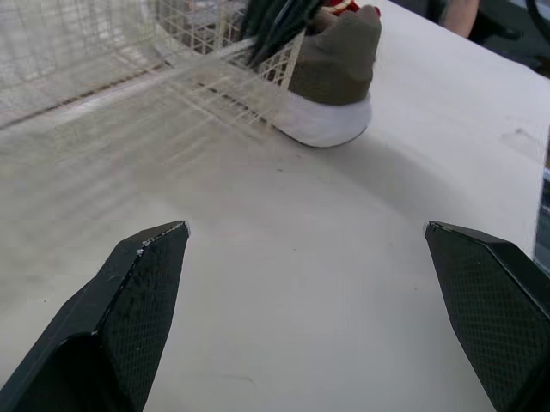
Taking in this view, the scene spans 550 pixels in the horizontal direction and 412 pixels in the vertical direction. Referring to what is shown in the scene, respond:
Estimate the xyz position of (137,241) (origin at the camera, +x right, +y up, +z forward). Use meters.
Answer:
(-0.031, -0.008, 0.076)

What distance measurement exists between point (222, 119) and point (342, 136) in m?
0.110

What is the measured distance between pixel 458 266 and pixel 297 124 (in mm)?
235

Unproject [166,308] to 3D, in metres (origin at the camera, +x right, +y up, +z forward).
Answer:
(-0.026, -0.025, 0.081)

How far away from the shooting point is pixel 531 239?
30.3 centimetres

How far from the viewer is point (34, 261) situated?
0.636 feet

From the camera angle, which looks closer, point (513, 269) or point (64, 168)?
point (513, 269)

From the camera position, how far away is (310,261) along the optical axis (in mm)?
233

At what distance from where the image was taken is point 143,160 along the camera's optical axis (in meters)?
0.258

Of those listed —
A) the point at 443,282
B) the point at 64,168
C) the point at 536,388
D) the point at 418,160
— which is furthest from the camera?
the point at 418,160

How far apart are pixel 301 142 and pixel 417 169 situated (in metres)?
0.117

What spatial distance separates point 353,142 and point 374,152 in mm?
22

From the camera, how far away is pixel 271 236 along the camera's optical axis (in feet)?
0.788

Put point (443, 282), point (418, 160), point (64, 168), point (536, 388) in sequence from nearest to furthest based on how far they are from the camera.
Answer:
point (536, 388) → point (443, 282) → point (64, 168) → point (418, 160)

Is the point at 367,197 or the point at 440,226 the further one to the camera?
the point at 367,197

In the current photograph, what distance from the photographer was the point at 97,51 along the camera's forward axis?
0.321m

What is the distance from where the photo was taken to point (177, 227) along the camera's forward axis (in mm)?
93

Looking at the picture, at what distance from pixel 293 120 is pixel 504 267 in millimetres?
252

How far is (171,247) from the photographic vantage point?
0.087 m

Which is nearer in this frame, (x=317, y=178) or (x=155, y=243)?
(x=155, y=243)

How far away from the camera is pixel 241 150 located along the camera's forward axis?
11.27 inches

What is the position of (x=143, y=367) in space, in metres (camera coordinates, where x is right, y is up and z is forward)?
(-0.027, -0.033, 0.068)

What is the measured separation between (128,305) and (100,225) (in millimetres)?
177
